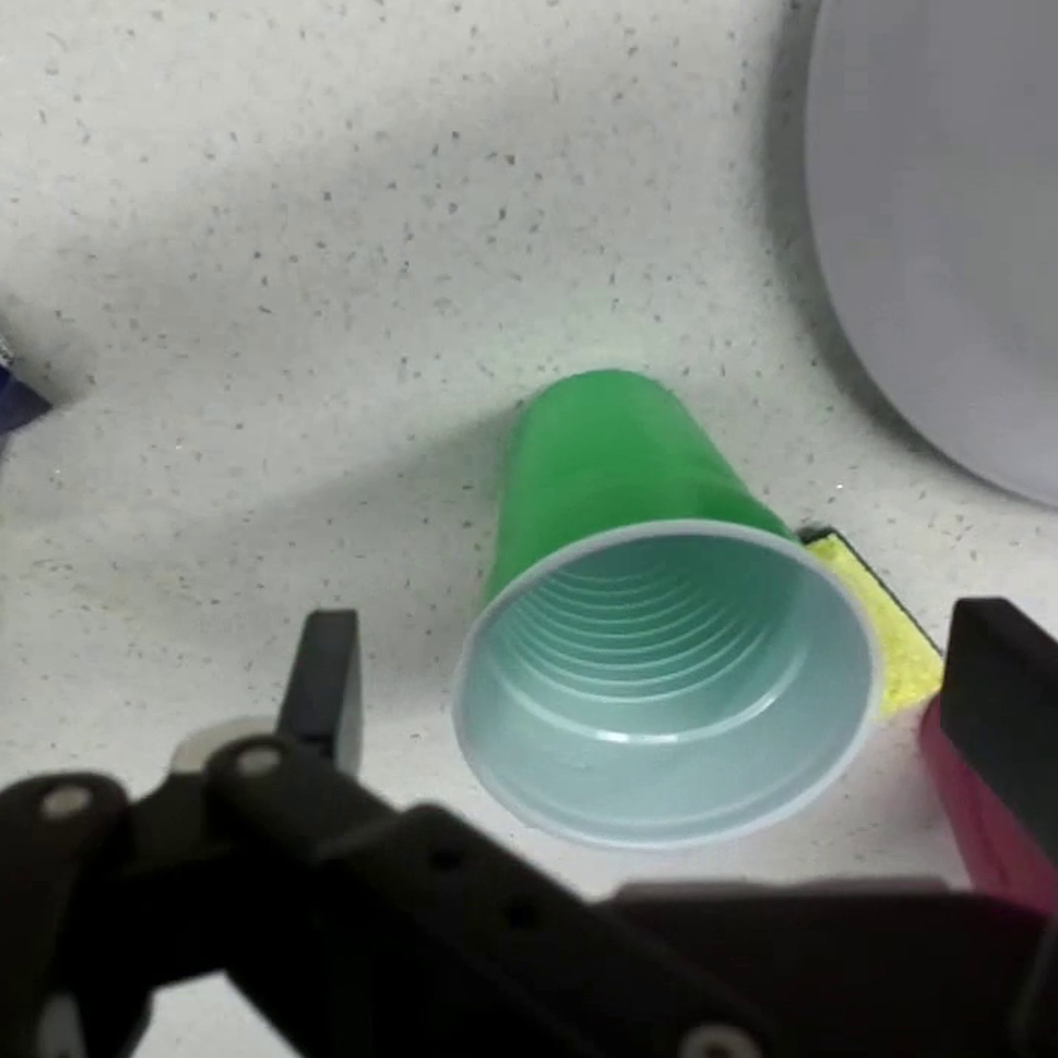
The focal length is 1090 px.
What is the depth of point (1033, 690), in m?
0.135
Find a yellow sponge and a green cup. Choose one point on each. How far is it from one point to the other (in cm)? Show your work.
Yellow sponge: at (912, 658), depth ≈ 35.1 cm
Green cup: at (667, 681), depth ≈ 28.8 cm
Offset across the image ≈ 9.2 cm
Depth offset = 35.1 - 28.8 = 6.3 cm
Distance = sqrt(offset across the image^2 + depth offset^2) = sqrt(9.2^2 + 6.3^2) = 11.2 cm
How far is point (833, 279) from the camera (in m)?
0.294
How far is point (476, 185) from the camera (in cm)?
29.5
